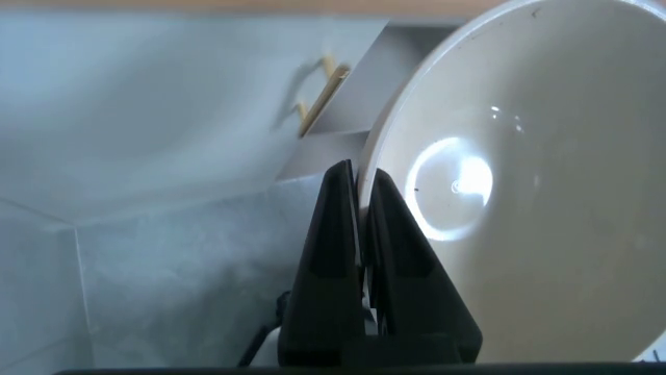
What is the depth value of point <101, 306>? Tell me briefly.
Point <101, 306> appears at a camera distance of 76.5 centimetres.
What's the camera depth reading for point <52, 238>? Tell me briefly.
Point <52, 238> is at a depth of 67.9 centimetres.
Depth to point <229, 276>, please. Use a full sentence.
In this image, the depth of point <229, 276> is roughly 88.0 centimetres.
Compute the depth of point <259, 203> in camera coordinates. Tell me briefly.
Measured from the camera, point <259, 203> is 94.3 centimetres away.
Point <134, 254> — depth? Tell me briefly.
The camera sees point <134, 254> at a depth of 80.3 centimetres.
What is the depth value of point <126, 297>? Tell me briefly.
Measured from the camera, point <126, 297> is 78.6 centimetres away.
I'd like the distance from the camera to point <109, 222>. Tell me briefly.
The camera depth at point <109, 222> is 79.0 centimetres.
